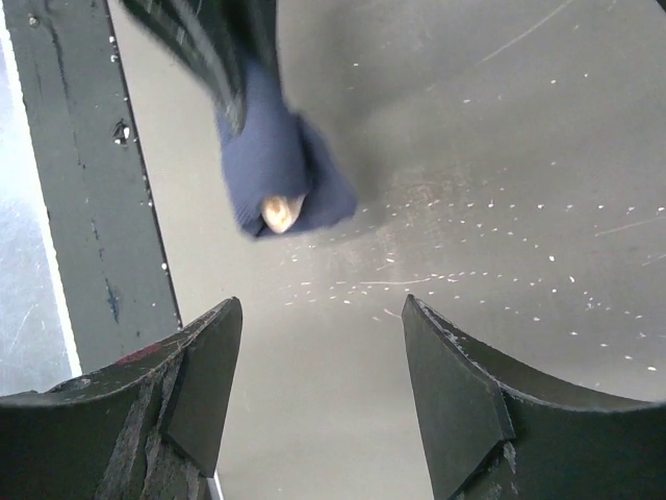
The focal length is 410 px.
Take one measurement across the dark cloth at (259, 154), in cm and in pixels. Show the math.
Real span ≈ 5.2 cm
Endpoints: (224, 175), (310, 124)
Span in the image = √((310 − 224)² + (175 − 124)²) = 100 px
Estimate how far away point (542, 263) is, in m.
0.237
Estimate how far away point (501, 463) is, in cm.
6.8
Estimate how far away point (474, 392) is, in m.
0.079
